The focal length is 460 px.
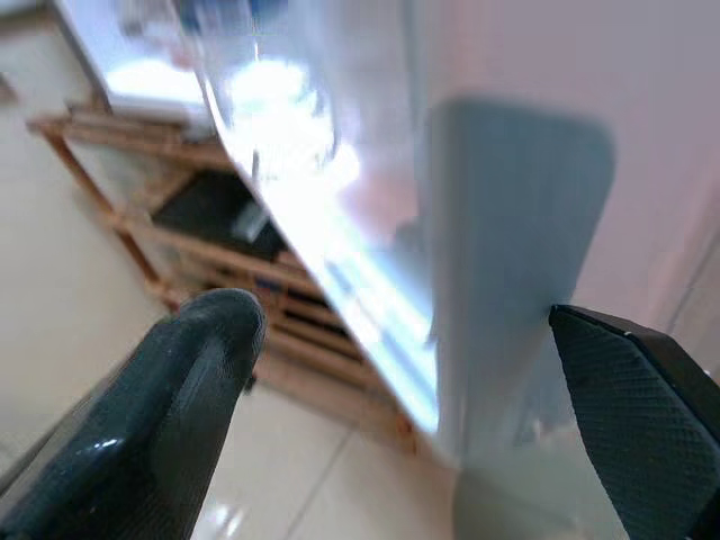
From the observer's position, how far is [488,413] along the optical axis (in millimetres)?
123

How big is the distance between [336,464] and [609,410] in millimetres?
826

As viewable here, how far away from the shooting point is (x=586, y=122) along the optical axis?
80 millimetres

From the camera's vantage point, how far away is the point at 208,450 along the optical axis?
0.075m

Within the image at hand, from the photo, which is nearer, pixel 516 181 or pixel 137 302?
pixel 516 181

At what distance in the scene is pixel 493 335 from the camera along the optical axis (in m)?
0.102

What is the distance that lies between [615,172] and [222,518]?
0.893 meters

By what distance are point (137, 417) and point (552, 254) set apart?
0.080 meters

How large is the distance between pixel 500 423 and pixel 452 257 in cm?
6.6

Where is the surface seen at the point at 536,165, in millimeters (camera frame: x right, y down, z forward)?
(30, -18, 79)

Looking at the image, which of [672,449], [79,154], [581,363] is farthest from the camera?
[79,154]

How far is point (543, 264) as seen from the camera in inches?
3.71

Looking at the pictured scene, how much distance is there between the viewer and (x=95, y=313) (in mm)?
880

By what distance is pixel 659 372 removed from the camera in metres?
0.067

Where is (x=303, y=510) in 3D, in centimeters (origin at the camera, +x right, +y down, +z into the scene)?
(-10.5, 42.1, 79.5)

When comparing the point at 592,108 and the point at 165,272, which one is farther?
the point at 165,272

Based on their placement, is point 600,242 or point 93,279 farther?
point 93,279

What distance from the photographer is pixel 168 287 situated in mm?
885

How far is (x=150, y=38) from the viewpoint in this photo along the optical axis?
2.114ft

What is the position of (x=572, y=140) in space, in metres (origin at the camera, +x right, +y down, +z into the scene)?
(0.037, -0.023, 0.080)

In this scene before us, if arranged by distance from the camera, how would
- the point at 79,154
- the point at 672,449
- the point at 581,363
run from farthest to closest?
1. the point at 79,154
2. the point at 581,363
3. the point at 672,449

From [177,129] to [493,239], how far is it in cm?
59.1

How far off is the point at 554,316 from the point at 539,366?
22 mm
